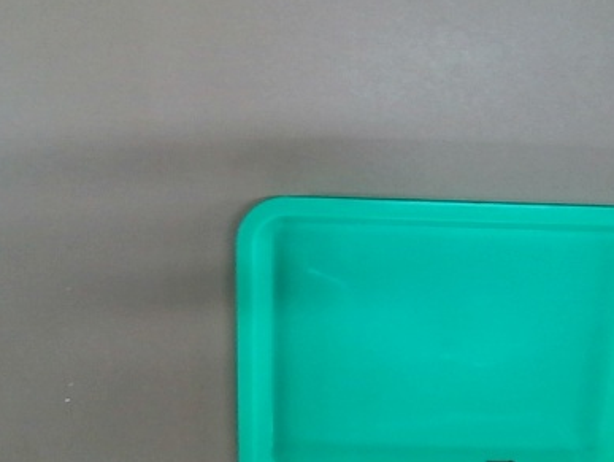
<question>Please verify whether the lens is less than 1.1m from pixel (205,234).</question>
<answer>yep</answer>
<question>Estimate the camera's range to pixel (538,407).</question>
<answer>0.499m</answer>
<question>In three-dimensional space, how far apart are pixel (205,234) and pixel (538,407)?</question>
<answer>0.310m</answer>
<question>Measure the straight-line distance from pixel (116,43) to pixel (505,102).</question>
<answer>0.289m</answer>
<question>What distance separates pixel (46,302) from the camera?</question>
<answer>0.505m</answer>
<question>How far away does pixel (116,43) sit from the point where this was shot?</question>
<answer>0.460m</answer>
